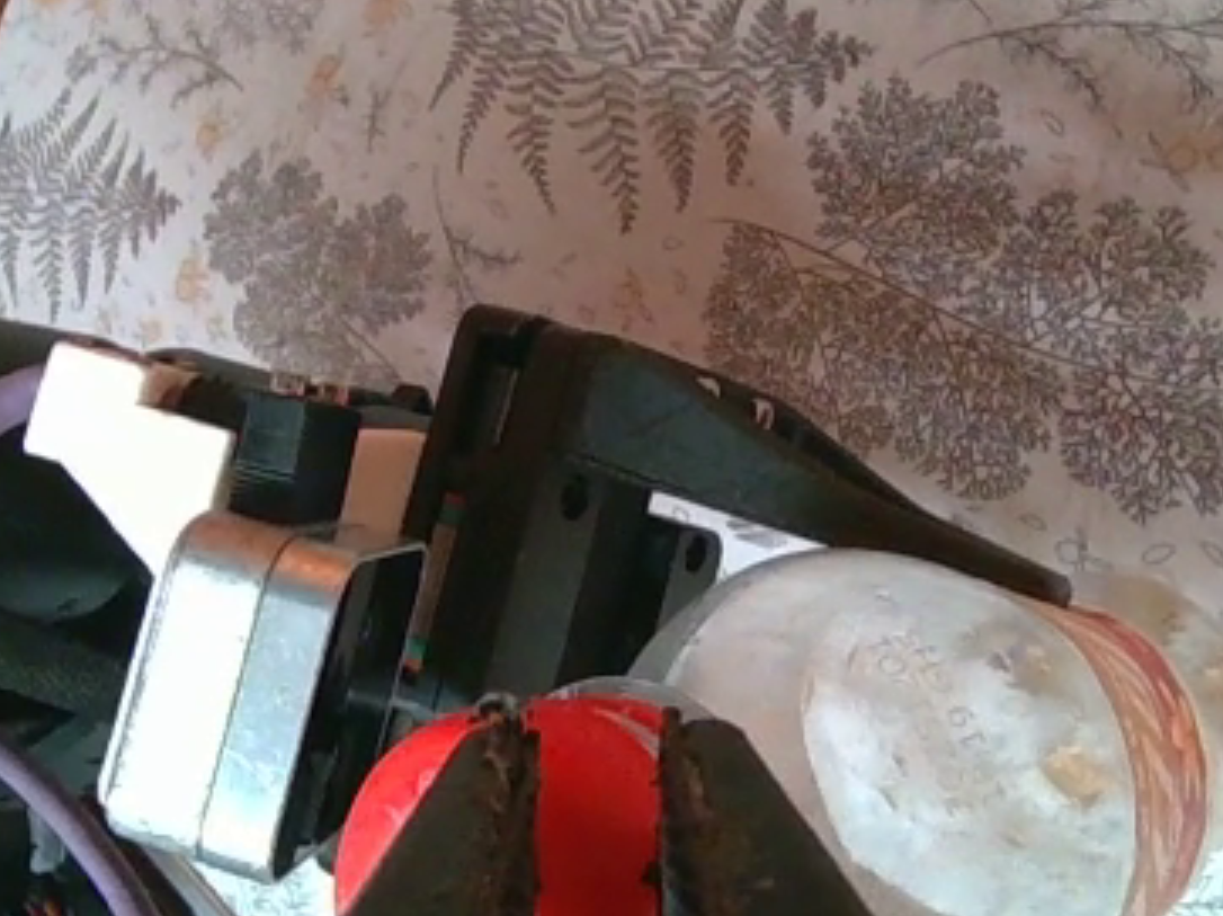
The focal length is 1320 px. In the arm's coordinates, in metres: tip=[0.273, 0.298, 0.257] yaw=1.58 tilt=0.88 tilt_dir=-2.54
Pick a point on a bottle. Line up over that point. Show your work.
Bottle: at (971, 779)
Spot straight below the gripper: (620, 784)
Error right in the image: about 0.003 m
Error up in the image: about -0.005 m
Image right, in the arm's axes = (cos(yaw), sin(yaw)) = (cos(1.58), sin(1.58)) = (-0.009, 1.000)
Image up, in the arm's axes = (-sin(yaw), cos(yaw)) = (-1.000, -0.009)
Move = error right * image right + error up * image up = 0.003 * (-0.009, 1.000) + (-0.005) * (-1.000, -0.009) = (0.005, 0.003) m
Goal = tip + move = (0.273, 0.298) + (0.005, 0.003) = (0.278, 0.301) m
Length of the move = sqrt(0.005^2 + 0.003^2) = 0.006 m
Lined up already (within 0.02 m)? 0.006 < 0.02, so yes
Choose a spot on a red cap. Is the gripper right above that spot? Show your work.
Red cap: at (596, 894)
Spot straight below the gripper: (620, 784)
Error right in the image: about -0.002 m
Error up in the image: about -0.007 m
Image right, in the arm's axes = (cos(yaw), sin(yaw)) = (cos(1.58), sin(1.58)) = (-0.009, 1.000)
Image up, in the arm's axes = (-sin(yaw), cos(yaw)) = (-1.000, -0.009)
Move = error right * image right + error up * image up = -0.002 * (-0.009, 1.000) + (-0.007) * (-1.000, -0.009) = (0.007, -0.002) m
Goal = tip + move = (0.273, 0.298) + (0.007, -0.002) = (0.280, 0.296) m
Length of the move = sqrt(0.007^2 + (-0.002)^2) = 0.007 m
Lined up (within 0.02 m)? 0.007 < 0.02, so yes
